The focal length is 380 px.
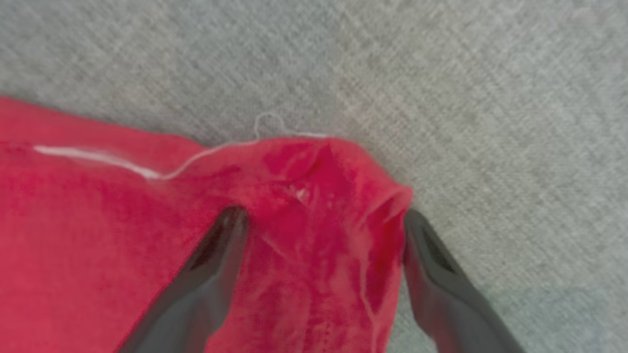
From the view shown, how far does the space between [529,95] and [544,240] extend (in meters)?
0.04

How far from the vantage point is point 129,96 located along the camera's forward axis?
8.4 centimetres

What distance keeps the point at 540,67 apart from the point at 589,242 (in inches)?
1.78

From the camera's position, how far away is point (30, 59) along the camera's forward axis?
81mm

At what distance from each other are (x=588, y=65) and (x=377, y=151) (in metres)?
0.05

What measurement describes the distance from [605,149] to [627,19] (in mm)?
27

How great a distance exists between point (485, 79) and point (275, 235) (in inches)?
2.34

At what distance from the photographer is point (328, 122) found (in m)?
0.08

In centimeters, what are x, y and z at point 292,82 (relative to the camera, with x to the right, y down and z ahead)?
(-0.5, -2.0, 8.3)

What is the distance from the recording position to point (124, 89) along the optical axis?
0.275 ft

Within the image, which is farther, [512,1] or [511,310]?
[511,310]

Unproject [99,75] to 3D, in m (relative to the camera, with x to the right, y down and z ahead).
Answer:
(-0.048, -0.022, 0.083)

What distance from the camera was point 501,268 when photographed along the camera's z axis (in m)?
0.09

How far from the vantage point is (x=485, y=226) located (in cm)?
8.8

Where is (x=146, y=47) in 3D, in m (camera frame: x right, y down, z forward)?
(-0.036, -0.028, 0.081)

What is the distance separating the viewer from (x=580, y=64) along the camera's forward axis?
0.257ft

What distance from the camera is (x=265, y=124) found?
86mm

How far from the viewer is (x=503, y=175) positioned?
84 millimetres
